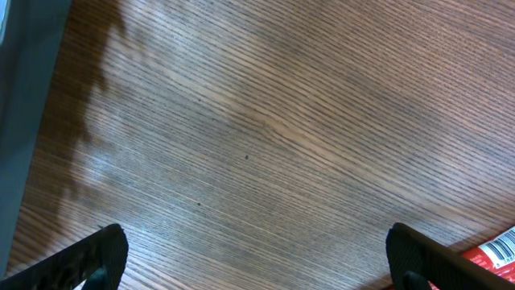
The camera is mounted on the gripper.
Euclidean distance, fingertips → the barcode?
6.4in
